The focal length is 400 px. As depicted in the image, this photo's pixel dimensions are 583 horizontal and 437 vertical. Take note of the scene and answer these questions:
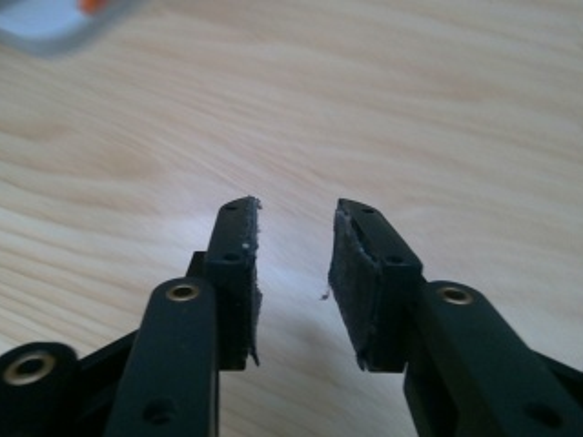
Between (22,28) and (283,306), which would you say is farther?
(22,28)

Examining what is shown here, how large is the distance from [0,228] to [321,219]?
4.88 inches

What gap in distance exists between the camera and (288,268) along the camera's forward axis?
141 mm

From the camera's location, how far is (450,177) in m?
0.165

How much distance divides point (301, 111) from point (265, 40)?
0.186ft

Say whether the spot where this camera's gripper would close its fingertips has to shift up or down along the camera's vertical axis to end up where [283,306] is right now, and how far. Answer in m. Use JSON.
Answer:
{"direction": "down", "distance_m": 0.023}

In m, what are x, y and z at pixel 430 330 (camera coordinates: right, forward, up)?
(0.023, 0.068, -0.019)

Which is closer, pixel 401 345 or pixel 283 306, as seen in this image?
pixel 401 345

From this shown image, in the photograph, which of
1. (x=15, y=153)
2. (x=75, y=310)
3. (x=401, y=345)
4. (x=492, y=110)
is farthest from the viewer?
(x=492, y=110)

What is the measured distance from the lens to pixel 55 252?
0.462 feet

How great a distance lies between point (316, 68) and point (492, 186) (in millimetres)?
99

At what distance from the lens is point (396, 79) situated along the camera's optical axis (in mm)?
196

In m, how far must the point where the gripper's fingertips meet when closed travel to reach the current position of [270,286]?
0.031

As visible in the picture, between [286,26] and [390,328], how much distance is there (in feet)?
0.620

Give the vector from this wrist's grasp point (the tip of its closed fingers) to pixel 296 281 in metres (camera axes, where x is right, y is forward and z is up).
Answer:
(0.001, 0.026, -0.015)

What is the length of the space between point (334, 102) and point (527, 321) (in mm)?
117

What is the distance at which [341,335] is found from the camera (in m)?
0.129

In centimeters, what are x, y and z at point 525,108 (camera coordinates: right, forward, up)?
(10.7, 18.8, 5.1)

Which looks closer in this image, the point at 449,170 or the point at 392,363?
the point at 392,363

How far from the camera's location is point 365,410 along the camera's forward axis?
0.118m

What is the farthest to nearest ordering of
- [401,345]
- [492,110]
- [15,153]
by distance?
1. [492,110]
2. [15,153]
3. [401,345]

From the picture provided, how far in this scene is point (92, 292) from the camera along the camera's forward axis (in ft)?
0.437

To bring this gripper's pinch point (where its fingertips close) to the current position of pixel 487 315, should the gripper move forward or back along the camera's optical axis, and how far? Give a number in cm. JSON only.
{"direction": "back", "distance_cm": 4.5}

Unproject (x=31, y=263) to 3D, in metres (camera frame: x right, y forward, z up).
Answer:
(-0.095, 0.138, -0.016)

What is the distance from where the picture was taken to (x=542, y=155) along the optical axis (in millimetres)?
173

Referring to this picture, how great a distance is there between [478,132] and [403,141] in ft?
0.112

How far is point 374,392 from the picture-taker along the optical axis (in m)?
0.121
